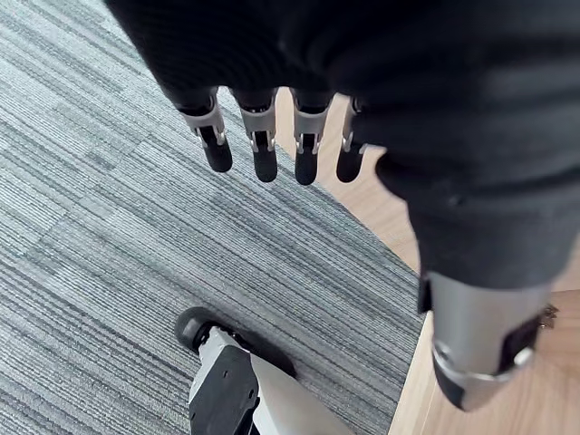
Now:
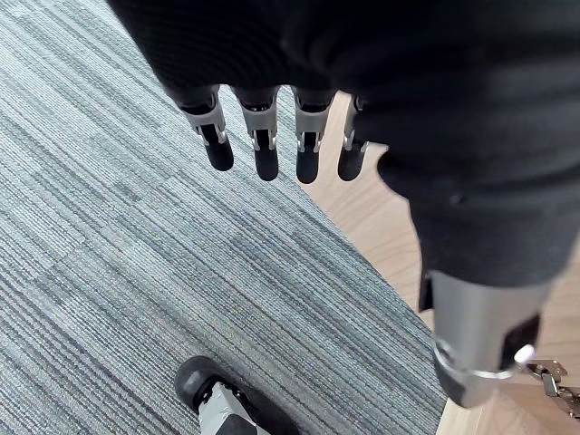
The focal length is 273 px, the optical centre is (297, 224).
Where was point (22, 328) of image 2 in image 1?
[21, 300]
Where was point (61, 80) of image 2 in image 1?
[12, 50]
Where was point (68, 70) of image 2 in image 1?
[18, 38]
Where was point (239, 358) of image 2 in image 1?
[233, 305]
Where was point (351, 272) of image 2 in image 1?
[330, 220]
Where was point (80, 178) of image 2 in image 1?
[49, 151]
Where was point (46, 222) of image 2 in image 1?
[24, 198]
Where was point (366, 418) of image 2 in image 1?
[352, 344]
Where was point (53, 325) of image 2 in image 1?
[51, 294]
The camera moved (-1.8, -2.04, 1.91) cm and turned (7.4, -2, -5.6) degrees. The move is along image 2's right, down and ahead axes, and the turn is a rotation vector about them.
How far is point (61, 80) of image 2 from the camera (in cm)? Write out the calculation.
Match in image 1: (12, 50)
Lens distortion: too large to triangulate
Depth: about 50.8 cm
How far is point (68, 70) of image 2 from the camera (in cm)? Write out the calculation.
Match in image 1: (18, 38)
Lens distortion: too large to triangulate
Depth: about 52.0 cm
